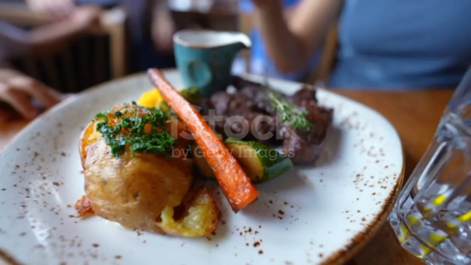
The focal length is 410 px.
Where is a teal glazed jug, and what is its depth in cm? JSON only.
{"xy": [207, 58], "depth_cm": 36.9}
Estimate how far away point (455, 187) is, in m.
0.25
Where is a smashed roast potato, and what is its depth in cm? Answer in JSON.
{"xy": [142, 174], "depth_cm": 25.0}
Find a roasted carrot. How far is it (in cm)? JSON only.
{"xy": [209, 146], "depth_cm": 28.5}
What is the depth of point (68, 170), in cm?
29.9
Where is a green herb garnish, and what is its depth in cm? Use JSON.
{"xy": [136, 131], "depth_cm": 27.4}
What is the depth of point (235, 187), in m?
0.27
